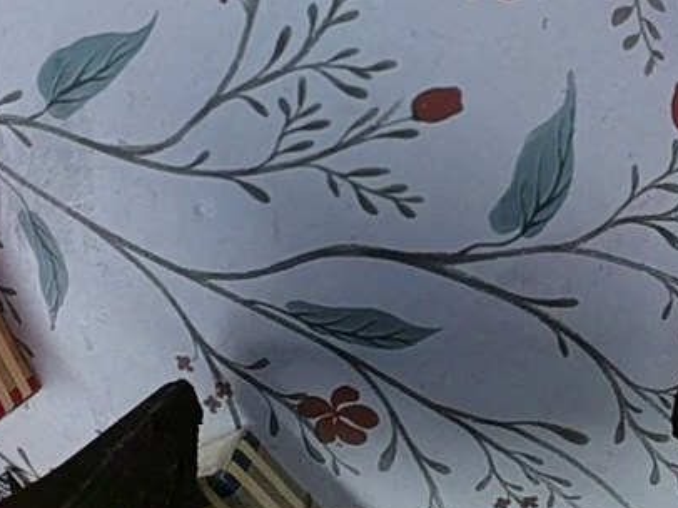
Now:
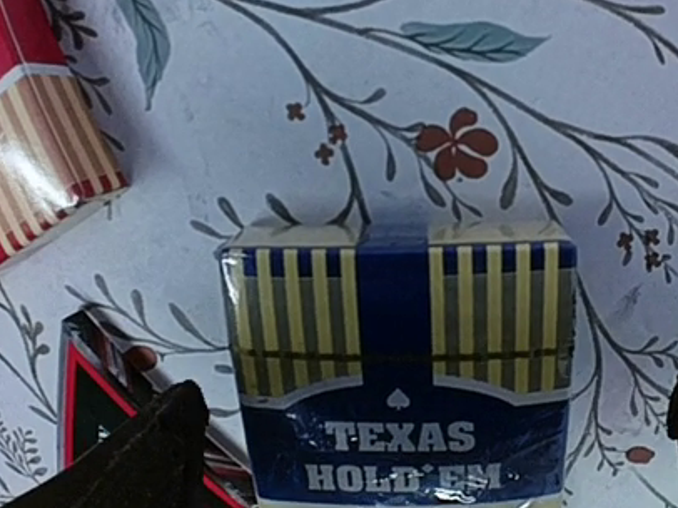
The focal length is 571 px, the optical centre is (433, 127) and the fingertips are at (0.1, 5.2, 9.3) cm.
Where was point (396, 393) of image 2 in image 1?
out of view
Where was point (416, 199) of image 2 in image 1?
[298, 454]
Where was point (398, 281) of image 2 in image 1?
out of view
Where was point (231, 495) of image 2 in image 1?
out of view
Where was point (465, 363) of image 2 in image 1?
out of view
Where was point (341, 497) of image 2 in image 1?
out of view
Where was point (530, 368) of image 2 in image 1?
out of view
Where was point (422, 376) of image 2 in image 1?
out of view
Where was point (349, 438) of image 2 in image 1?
out of view
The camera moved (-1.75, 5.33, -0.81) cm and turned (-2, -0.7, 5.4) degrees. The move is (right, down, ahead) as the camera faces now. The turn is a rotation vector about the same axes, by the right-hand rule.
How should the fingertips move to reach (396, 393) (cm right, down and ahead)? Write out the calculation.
Match in image 1: out of view, so can't triangulate
Depth by eye ≈ 9.7 cm
Right of the camera ≈ -0.7 cm
Down from the camera ≈ 4.9 cm
From the fingertips = (right, down, depth) - fingertips = (-0.7, 4.9, 9.7) - (0.1, 5.2, 9.3) = (-0.8, -0.3, 0.4) cm
Between the fingers? yes
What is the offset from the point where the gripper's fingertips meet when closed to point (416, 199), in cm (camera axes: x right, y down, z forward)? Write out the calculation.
Match in image 1: (298, 454)
Lens distortion: too large to triangulate
Depth by eye ≈ 11.6 cm
Right of the camera = (x - centre x) · depth / focal length = (416 - 433) · 11.6 / 571 = -0.3 cm
Down from the camera = (y - centre y) · depth / focal length = (199 - 127) · 11.6 / 571 = 1.5 cm
From the fingertips = (right, down, depth) - fingertips = (-0.3, 1.5, 11.6) - (0.1, 5.2, 9.3) = (-0.4, -3.7, 2.3) cm
Between the fingers? no
